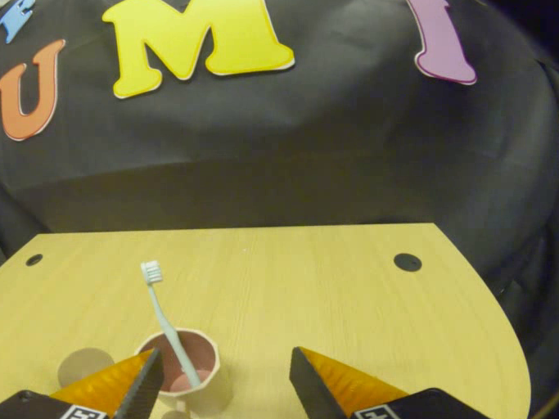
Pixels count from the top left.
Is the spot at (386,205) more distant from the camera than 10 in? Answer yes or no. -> yes
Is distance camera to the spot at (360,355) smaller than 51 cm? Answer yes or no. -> yes
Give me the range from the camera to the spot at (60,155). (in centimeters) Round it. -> roughly 46 cm
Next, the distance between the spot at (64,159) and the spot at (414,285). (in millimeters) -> roughly 779 mm
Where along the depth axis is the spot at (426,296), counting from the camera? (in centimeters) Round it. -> roughly 34 cm
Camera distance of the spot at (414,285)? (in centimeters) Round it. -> roughly 37 cm
